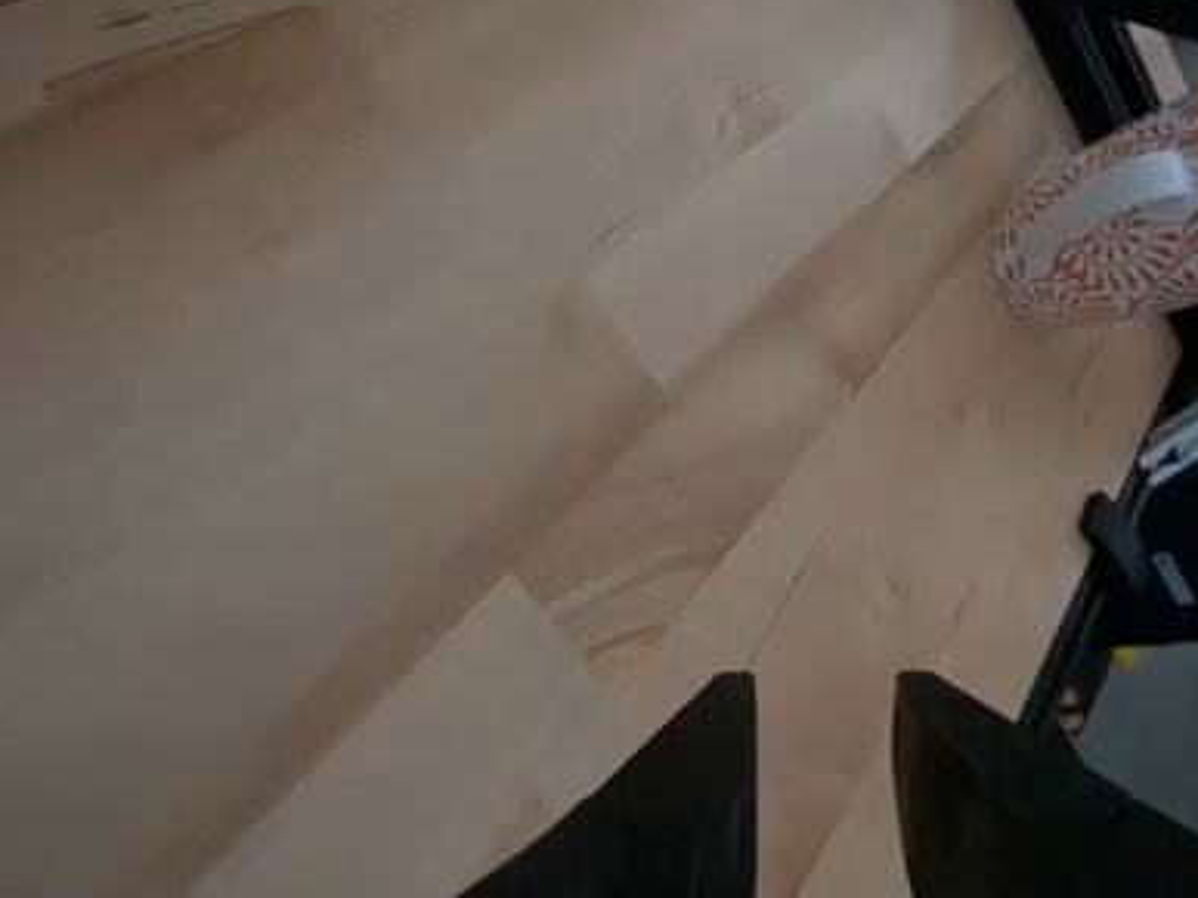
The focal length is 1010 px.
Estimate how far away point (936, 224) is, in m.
0.434
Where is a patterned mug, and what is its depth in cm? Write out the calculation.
Position in the image: (1153, 227)
Opposite edges: (1117, 130), (1164, 309)
Span in pixels = sqrt((1164 - 1117)**2 + (309 - 130)**2) = 185 px
Real span ~ 7.6 cm
Depth = focal length * real span / span in pixels = 1010 * 7.6 / 185 = 41.5 cm
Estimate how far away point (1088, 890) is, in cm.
6.2
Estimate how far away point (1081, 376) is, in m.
0.504
